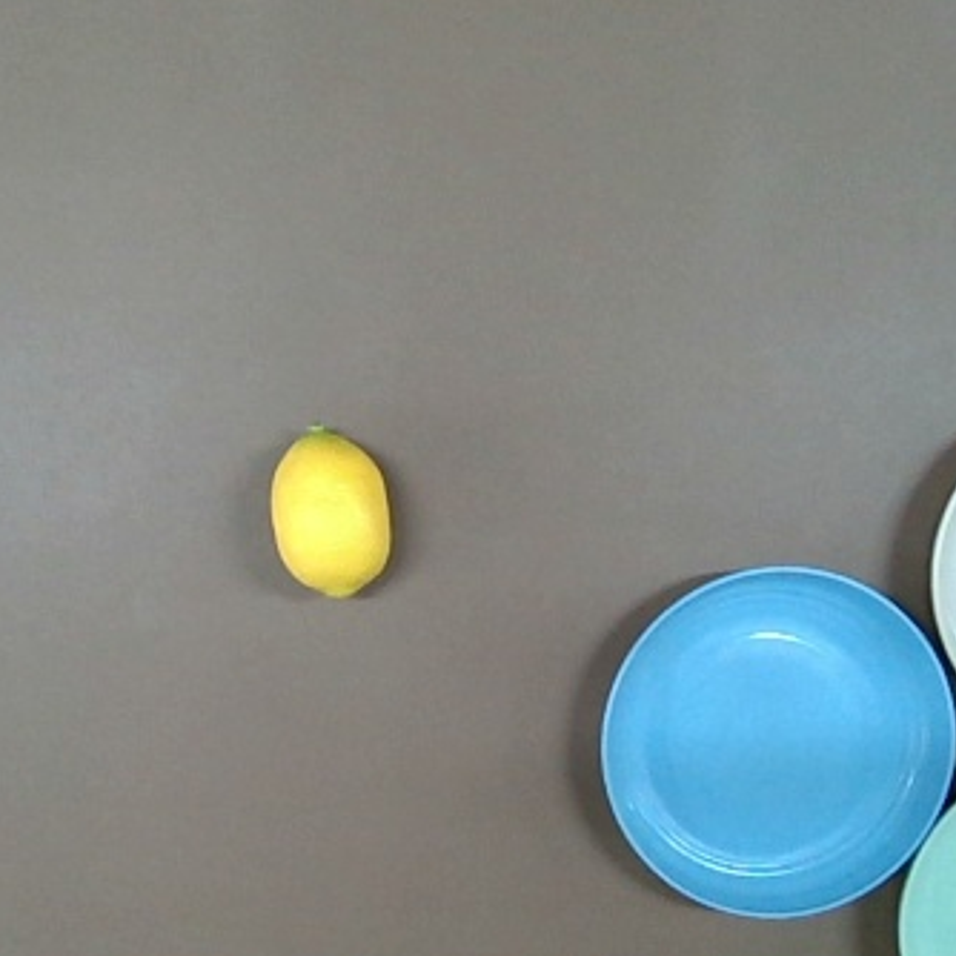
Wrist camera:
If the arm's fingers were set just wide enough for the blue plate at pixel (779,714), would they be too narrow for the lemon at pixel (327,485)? No
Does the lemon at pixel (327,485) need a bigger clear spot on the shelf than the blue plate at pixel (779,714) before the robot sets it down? No
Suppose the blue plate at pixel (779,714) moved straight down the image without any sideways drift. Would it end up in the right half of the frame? Yes
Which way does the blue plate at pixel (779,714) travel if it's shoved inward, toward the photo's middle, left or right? Left
